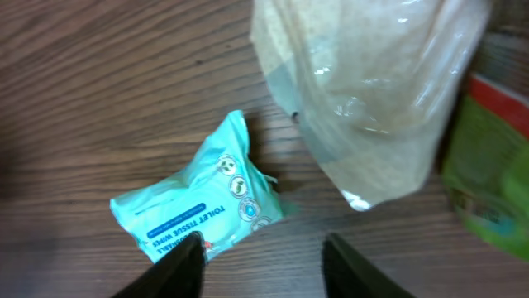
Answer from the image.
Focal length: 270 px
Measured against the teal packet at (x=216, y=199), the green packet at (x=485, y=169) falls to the right in the image.
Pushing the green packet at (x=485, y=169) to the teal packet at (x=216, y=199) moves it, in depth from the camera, farther
